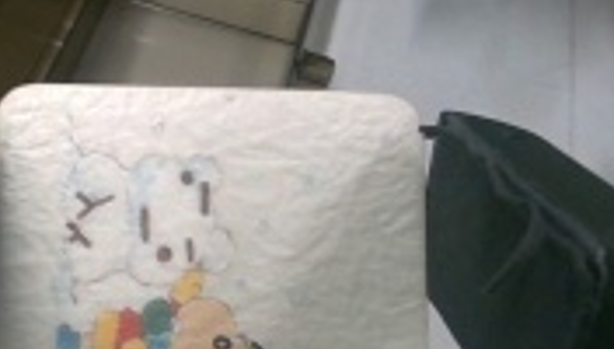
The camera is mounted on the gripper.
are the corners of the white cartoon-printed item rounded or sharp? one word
rounded

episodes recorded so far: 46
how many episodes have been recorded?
46 episodes

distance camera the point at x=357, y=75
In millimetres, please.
Approximately 259 mm.

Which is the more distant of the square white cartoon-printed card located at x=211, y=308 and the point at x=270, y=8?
The point at x=270, y=8.

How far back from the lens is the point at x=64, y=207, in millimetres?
Approximately 85 mm.

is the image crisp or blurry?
a bit blurry

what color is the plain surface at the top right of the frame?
pale grey

